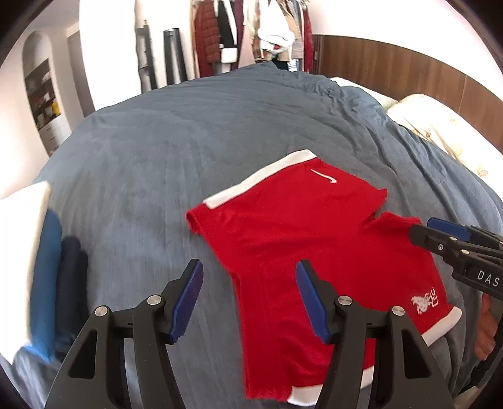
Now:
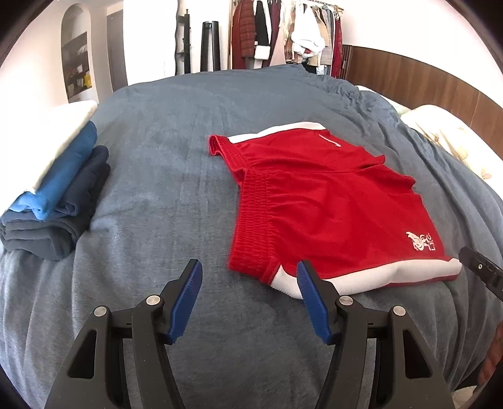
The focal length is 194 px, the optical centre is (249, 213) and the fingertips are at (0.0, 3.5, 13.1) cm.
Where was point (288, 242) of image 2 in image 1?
[298, 365]
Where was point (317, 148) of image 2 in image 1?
[312, 199]
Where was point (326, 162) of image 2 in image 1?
[325, 229]
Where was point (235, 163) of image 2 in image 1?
[223, 254]
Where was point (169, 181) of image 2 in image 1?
[154, 283]
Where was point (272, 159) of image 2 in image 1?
[264, 240]
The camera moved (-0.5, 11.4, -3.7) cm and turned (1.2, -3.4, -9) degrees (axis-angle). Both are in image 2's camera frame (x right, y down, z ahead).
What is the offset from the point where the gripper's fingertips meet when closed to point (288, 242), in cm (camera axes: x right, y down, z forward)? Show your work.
In image 1: (298, 365)
Lens distortion: too large to triangulate
Depth by eye ≈ 16.5 cm
Right of the camera = (x − centre x) × depth / focal length = (288 − 249) × 16.5 / 194 = 3.3 cm
Down from the camera = (y − centre y) × depth / focal length = (242 − 213) × 16.5 / 194 = 2.5 cm
From the fingertips = (right, down, depth) − fingertips = (3.3, 2.5, 16.5) − (0.0, 3.5, 13.1) = (3.3, -1.0, 3.4) cm
Is that point where the fingertips would close? no
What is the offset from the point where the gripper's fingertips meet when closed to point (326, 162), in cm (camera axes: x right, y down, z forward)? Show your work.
In image 1: (325, 229)
Lens distortion: small
Without the rotation = (325, 229) rotated by (-1.2, 3.4, 9) degrees = (335, 246)
Shift in y = 246 − 162 = 84 px
Pixels from centre = 246 − 213 = 33 px
Depth = (focal length × move down − pixels from centre × move ahead) / shift = (194 × 11.4 − 33 × (-3.7)) / 84 = (2211.6 − (-122.1)) / 84 = 2333.7 / 84 = 27.8 cm
Right of the camera ≈ 12.0 cm
Down from the camera ≈ -7.9 cm
From the fingertips = (right, down, depth) − fingertips = (12.0, -7.9, 27.8) − (0.0, 3.5, 13.1) = (12.0, -11.4, 14.7) cm
Is that point where the fingertips would close? no
